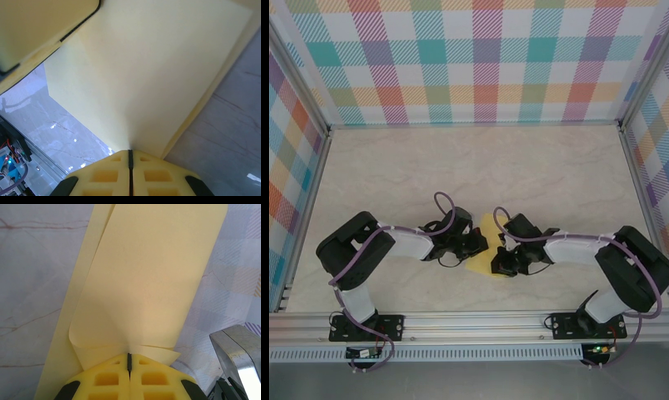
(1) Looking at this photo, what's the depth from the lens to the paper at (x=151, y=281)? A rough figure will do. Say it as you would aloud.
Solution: Nine centimetres
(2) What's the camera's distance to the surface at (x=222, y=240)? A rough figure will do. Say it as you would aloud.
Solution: Sixteen centimetres
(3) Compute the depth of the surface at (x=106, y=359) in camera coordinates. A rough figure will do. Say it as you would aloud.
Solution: Eight centimetres
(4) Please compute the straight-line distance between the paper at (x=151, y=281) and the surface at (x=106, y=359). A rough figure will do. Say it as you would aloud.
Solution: Five centimetres
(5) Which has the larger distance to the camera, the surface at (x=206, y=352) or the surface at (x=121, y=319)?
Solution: The surface at (x=206, y=352)
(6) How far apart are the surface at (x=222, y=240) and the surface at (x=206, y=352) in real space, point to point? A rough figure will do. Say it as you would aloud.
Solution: Fifteen centimetres
